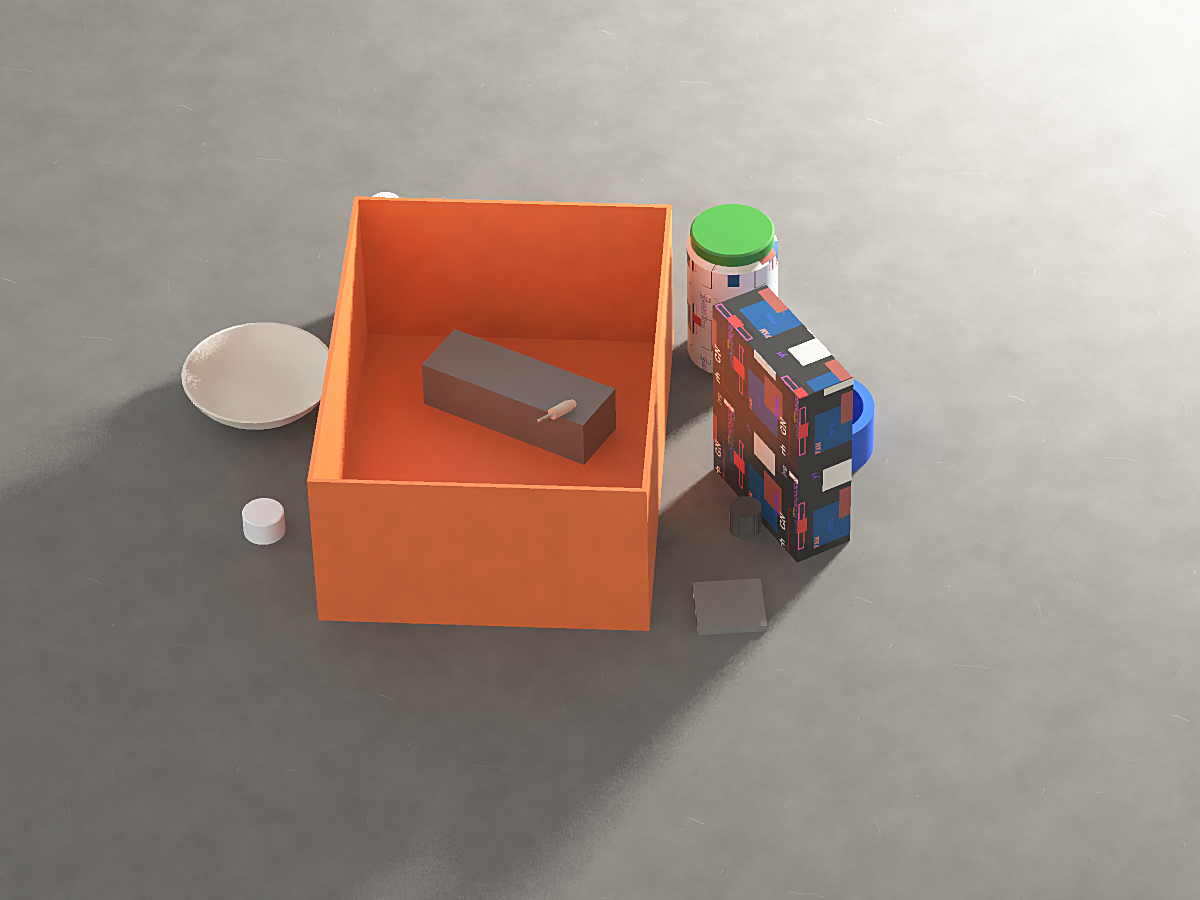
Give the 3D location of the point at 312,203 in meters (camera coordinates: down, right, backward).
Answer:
(-0.246, -0.287, -4.777)

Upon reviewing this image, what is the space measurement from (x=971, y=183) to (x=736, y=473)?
518 mm

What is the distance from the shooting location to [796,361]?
14.032 feet

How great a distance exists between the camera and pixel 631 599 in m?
4.287

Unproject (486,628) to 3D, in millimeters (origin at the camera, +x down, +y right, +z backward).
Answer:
(161, -102, -4318)

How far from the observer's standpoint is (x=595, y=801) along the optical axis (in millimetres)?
4155

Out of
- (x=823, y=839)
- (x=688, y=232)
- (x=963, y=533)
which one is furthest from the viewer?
(x=688, y=232)

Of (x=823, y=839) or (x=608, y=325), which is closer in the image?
(x=823, y=839)

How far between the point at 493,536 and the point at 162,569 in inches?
13.30

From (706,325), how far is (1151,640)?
1.782ft

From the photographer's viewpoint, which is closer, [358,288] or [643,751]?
[643,751]

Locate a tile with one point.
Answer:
[729, 606]

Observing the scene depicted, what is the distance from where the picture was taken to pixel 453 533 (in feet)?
13.933

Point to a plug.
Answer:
(558, 410)

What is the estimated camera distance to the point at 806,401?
4.247 m

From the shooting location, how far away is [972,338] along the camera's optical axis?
4.603 meters

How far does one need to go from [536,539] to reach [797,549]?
0.264 m

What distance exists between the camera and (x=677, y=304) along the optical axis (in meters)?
4.650

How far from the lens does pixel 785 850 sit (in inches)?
161.68
